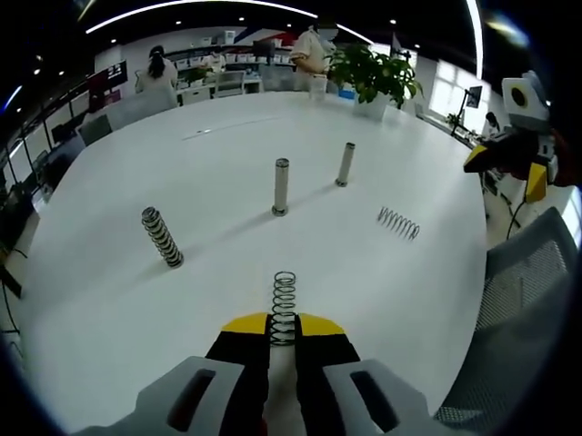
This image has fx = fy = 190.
The camera depth at the held spring is 132 millimeters.
A grasp on the held spring requires a jaw opening of about 17 millimeters.
From the look of it, the dressed pin is 120 millimeters from the camera.
